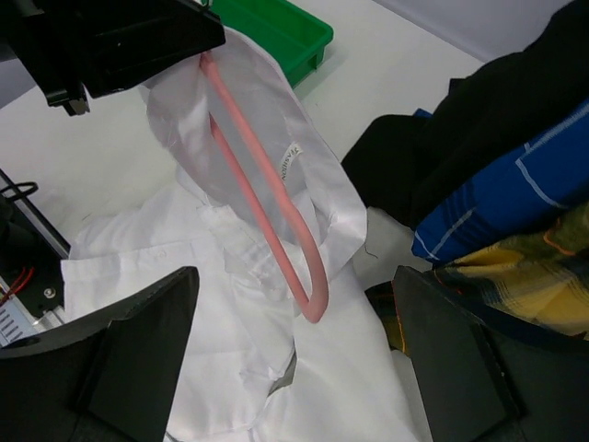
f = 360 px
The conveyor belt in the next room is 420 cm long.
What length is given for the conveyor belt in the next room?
420 cm
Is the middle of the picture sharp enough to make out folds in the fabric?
Yes, the folds are clear
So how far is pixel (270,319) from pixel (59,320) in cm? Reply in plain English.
The straight-line distance between pixel (270,319) and pixel (59,320) is 28.4 cm.
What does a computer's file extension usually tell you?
The type of file
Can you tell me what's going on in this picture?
A robot gripper is over a white garment on a pale table, with a pink looped piece hanging from a black part above and a pile of dark, blue and yellow checked fabrics on the right.
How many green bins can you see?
One
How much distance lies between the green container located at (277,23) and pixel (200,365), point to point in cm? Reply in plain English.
From the green container located at (277,23) to pixel (200,365) it is 59.5 cm.
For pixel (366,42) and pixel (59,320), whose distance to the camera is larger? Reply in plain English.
Comparing how far pixel (366,42) and pixel (59,320) are from the camera, the farther is pixel (366,42).
